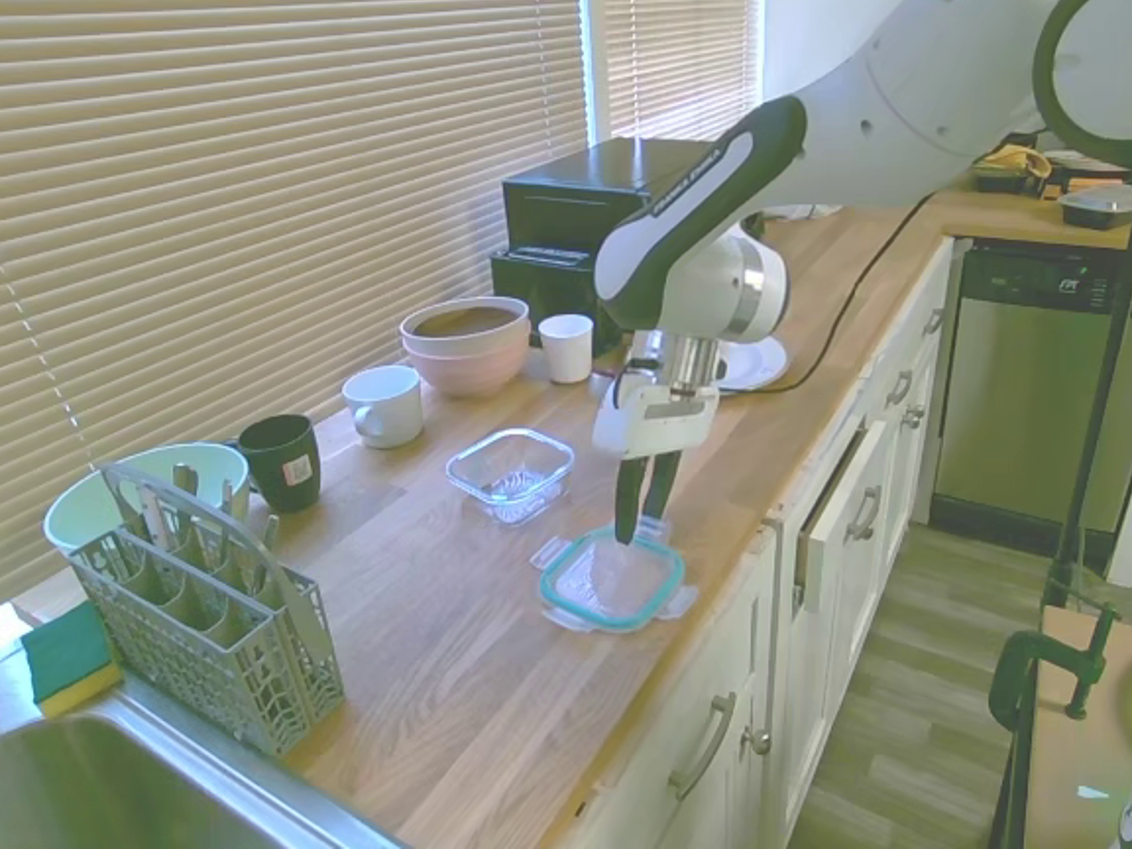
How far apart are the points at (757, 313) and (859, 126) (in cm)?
21.6
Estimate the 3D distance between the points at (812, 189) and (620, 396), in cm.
27.9
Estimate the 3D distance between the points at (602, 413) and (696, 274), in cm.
17.0
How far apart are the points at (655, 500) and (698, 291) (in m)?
0.29
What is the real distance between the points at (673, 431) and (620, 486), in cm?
8.1
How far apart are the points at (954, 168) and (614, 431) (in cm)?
36.9
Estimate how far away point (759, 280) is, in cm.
68.2
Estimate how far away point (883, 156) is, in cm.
50.4
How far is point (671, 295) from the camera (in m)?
0.65
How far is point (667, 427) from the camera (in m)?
0.80
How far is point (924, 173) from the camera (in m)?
0.51
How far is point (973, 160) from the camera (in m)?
0.50
